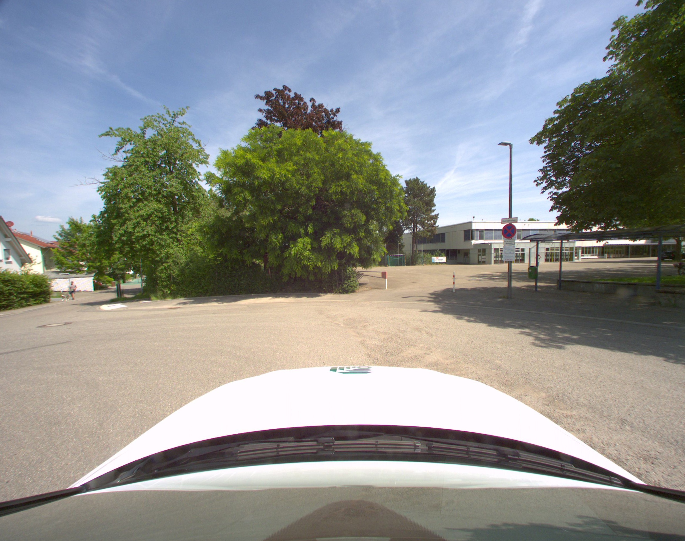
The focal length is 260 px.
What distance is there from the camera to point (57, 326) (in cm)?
850

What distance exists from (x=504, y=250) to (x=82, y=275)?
219ft

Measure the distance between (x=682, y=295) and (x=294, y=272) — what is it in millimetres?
14287

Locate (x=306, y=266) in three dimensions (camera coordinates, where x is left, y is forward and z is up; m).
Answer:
(2.32, 14.47, 0.15)

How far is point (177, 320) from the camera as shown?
8.69 meters

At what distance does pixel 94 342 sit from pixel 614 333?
11846 millimetres

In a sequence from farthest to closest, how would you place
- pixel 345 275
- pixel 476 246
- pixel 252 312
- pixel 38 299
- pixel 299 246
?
pixel 476 246 → pixel 38 299 → pixel 345 275 → pixel 299 246 → pixel 252 312

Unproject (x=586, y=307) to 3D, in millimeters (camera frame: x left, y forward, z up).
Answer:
(-7316, 7855, -1177)

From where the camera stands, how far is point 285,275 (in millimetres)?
14837

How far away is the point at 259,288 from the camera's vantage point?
15177 millimetres

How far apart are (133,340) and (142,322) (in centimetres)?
268

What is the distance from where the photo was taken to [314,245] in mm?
13362

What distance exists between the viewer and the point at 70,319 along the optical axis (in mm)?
9934

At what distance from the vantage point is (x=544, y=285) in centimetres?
1426

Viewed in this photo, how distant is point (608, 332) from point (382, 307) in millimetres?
6167

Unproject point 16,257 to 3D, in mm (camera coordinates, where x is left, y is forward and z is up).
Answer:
(34443, 26709, 1150)

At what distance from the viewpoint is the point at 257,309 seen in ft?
34.6

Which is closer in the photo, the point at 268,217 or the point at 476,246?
the point at 268,217

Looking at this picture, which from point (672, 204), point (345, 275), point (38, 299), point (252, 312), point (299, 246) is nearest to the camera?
point (672, 204)

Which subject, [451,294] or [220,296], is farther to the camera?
[220,296]

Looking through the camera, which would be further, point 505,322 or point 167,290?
point 167,290

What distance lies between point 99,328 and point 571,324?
13.4 metres

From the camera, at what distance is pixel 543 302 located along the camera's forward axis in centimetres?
907
